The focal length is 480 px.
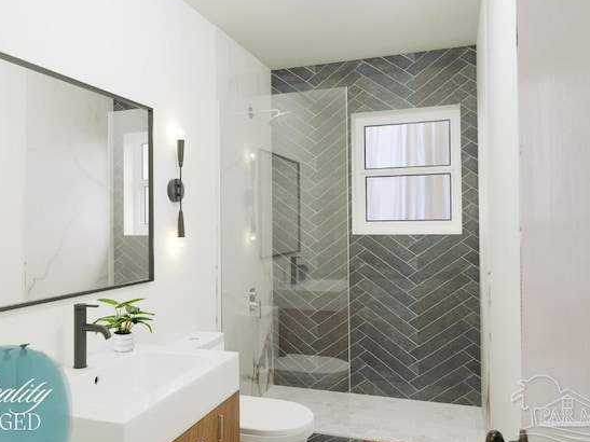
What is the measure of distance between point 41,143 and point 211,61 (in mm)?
1561

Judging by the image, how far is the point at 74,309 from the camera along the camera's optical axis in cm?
182

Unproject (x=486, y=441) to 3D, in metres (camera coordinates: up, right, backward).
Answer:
(-0.34, 0.30, -0.74)

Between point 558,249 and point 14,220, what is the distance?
1712mm

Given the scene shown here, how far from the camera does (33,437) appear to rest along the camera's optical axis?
1258mm

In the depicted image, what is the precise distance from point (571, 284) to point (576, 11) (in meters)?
0.24

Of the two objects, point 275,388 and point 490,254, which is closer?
point 490,254

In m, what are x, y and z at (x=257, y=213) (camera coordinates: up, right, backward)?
(0.05, -0.24, -3.07)

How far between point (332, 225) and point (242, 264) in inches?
25.3

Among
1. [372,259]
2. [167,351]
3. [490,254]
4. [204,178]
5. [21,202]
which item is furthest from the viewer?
[372,259]

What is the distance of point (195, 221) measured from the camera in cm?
283

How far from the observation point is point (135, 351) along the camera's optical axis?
201 centimetres

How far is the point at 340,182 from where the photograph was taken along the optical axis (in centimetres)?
299

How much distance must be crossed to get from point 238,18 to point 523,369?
2.81 meters

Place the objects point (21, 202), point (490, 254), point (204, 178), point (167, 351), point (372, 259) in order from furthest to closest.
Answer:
point (372, 259)
point (204, 178)
point (490, 254)
point (167, 351)
point (21, 202)

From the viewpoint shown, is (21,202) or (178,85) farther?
(178,85)

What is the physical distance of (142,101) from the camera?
2357 mm

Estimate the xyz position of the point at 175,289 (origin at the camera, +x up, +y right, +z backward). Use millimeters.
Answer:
(-376, -658, -2612)

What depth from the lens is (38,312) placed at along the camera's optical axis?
5.72ft

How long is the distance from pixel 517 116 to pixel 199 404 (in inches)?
53.6

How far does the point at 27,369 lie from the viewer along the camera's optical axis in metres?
1.55

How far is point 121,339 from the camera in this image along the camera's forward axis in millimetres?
1983

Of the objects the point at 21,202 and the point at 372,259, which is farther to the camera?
the point at 372,259
